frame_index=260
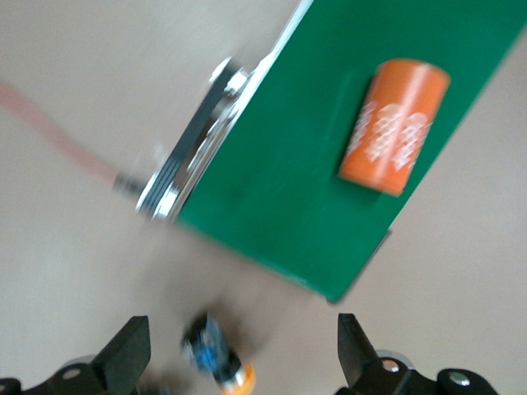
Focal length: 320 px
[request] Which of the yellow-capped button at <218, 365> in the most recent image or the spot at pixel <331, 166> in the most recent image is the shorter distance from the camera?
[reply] the spot at pixel <331, 166> in the most recent image
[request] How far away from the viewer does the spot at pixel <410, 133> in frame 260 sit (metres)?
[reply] about 0.217 m
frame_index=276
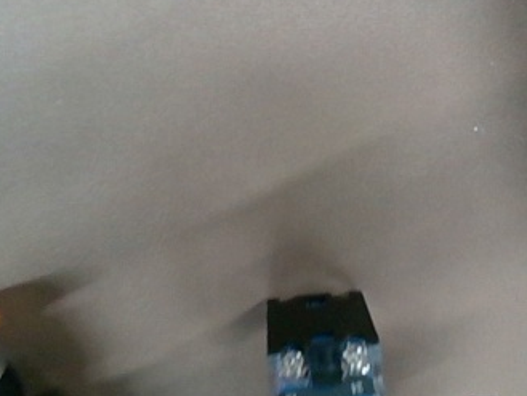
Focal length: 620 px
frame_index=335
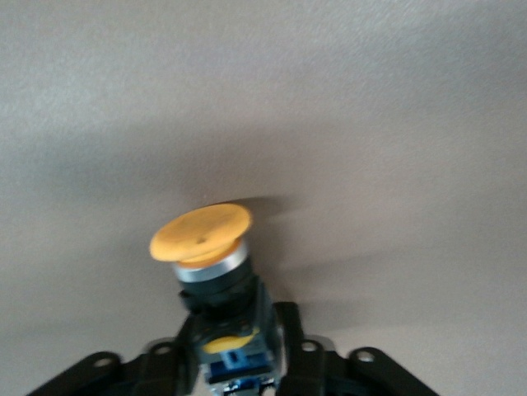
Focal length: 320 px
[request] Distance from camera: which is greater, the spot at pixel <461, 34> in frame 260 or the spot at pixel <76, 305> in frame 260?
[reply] the spot at pixel <76, 305> in frame 260
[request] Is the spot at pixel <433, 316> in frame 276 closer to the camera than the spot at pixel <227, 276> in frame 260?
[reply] yes
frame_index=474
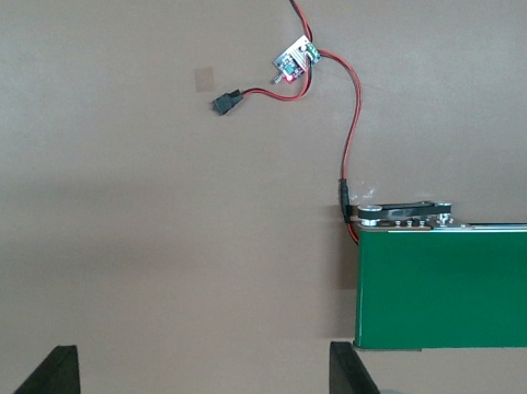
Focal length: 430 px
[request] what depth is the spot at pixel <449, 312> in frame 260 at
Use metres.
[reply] about 0.386 m
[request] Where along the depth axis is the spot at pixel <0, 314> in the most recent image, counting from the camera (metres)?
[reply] about 0.569 m
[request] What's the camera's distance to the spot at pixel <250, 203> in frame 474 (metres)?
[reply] about 0.562 m
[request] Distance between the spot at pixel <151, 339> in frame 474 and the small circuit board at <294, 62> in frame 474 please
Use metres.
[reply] about 0.420 m
